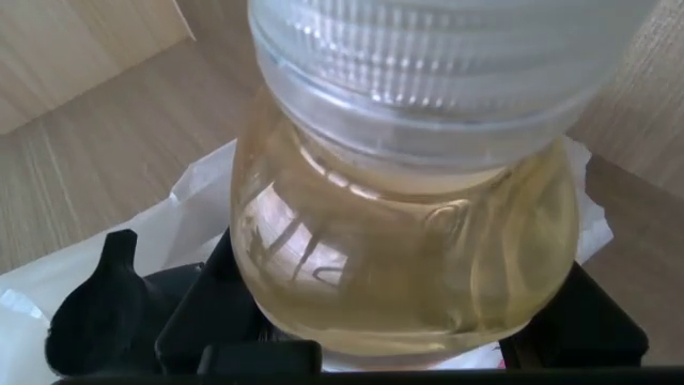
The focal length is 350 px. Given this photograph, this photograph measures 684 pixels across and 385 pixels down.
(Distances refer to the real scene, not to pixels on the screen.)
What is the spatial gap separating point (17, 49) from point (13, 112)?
0.072 meters

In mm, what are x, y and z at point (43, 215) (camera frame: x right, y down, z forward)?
(-271, 24, 312)

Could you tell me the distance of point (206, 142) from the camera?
34.5 cm

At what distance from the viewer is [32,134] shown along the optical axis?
385 mm

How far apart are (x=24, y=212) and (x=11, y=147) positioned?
0.374 ft

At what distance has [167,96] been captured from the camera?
1.312ft

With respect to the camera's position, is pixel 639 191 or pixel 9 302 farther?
pixel 639 191

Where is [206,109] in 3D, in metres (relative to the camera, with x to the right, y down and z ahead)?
(-0.147, -0.086, 0.377)

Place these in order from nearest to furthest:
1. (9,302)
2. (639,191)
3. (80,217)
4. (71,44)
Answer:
(9,302) < (639,191) < (80,217) < (71,44)

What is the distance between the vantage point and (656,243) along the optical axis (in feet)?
0.768

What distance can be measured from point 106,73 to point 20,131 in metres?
0.112

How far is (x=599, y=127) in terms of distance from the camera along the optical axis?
0.263m

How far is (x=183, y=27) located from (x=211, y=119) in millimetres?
163

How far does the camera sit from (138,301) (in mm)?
107

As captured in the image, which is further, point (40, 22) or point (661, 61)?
point (40, 22)

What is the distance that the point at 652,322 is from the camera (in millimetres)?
205

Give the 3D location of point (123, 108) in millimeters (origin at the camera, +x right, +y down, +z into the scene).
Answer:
(-251, -92, 396)

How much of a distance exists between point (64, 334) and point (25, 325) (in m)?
0.108

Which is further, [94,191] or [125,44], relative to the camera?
[125,44]

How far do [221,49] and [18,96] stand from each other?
22.6 cm

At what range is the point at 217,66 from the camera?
0.426 metres

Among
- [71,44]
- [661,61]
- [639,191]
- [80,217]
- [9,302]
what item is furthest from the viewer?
[71,44]

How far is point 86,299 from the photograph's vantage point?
110mm
